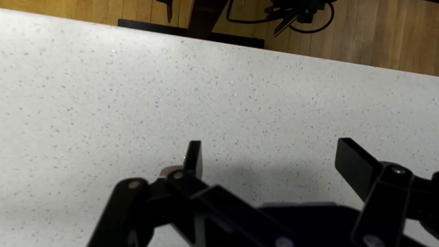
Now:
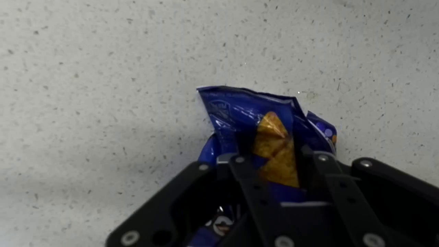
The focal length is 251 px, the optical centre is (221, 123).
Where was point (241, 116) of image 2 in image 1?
out of view
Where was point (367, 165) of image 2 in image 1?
on the gripper
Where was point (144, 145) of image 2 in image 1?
out of view
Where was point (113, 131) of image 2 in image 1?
out of view
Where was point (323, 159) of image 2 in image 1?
on the gripper
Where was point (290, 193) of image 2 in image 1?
out of view
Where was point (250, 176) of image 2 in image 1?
on the gripper
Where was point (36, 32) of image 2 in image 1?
out of view
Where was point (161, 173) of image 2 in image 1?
out of view
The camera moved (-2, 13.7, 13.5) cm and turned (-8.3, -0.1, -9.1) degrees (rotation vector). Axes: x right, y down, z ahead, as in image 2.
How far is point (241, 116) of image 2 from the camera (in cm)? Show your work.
Match in image 1: out of view, so can't triangulate
Depth ≈ 15.5 cm
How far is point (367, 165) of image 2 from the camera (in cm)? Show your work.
Match in image 1: it moves with the camera, so can't triangulate
Depth ≈ 11.8 cm
